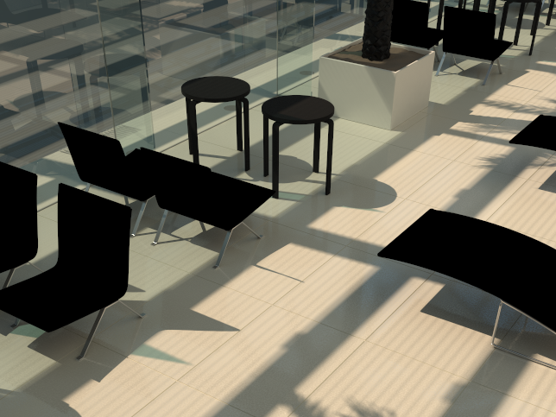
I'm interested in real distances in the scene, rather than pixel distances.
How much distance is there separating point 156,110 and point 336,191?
2.10 metres

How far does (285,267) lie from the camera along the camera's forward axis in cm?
633

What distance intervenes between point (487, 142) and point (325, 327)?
4149 millimetres

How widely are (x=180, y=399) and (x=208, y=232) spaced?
2289mm

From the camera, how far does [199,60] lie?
868 cm

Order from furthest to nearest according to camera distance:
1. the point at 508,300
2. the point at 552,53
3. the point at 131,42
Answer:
the point at 552,53 > the point at 131,42 > the point at 508,300

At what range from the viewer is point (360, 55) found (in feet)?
31.1

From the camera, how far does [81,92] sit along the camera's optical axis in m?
7.36

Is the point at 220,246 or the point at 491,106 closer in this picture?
the point at 220,246

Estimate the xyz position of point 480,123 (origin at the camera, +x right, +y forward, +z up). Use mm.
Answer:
(2391, 9314, 965)

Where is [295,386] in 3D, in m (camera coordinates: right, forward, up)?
(0.12, 4.92, -1.17)

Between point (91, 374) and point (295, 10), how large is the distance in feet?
19.0

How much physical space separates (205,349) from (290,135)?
409 cm

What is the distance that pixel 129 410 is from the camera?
4.70 metres

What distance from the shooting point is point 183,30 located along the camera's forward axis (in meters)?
8.36

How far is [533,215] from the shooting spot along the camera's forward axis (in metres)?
7.21

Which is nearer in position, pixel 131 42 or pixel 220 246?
pixel 220 246

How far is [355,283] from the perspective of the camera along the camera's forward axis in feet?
20.0

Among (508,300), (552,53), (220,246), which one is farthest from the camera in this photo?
(552,53)

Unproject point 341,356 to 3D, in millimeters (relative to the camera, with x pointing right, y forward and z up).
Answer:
(448, 5221, -1028)

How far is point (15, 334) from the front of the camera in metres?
5.44

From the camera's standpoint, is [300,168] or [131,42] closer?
[131,42]

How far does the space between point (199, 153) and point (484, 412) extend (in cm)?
473
